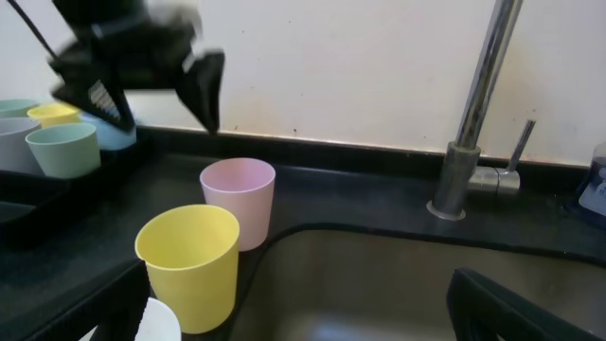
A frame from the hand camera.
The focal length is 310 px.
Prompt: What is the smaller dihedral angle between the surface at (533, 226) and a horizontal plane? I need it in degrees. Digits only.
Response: 0

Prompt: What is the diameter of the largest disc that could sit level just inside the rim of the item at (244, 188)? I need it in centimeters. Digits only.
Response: 6.7

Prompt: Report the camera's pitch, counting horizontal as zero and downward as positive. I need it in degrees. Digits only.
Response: 29

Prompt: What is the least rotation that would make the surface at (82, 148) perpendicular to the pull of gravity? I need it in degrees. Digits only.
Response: 82

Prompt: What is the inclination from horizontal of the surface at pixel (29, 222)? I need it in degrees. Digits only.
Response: 88

